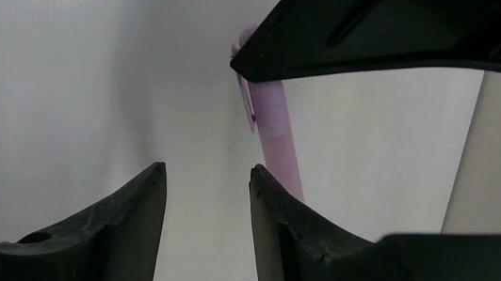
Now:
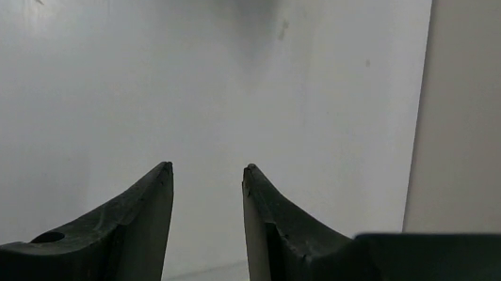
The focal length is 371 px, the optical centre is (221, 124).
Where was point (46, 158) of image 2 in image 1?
[76, 168]
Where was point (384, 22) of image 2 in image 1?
hidden
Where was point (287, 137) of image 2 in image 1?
[339, 143]
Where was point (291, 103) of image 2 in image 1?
[347, 106]
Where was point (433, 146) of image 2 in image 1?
[486, 154]
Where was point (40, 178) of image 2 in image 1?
[68, 191]
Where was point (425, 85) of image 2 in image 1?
[484, 87]
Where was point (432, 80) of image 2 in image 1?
[494, 82]
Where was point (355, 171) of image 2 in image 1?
[402, 179]
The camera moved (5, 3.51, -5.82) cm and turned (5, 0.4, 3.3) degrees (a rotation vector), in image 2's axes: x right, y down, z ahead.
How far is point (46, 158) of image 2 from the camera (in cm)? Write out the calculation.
Same point in image 1: (76, 168)
Lens distortion: small
Corrected for the turn = (76, 168) rotated by (-5, -0.4, -3.3) degrees = (75, 210)
Shift in y = 210 - 158 = 52 px
Pixels from centre = 210 - 124 = 86 px
Depth = (focal length × move down - pixels from centre × move ahead) / shift = (371 × 3.51 - 86 × (-5.82)) / 52 = (1302.21 - (-500.52)) / 52 = 1802.73 / 52 = 34.7 cm
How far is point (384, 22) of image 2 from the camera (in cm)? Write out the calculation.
Same point in image 1: hidden, so can't triangulate
Depth by eye ≈ 55.5 cm
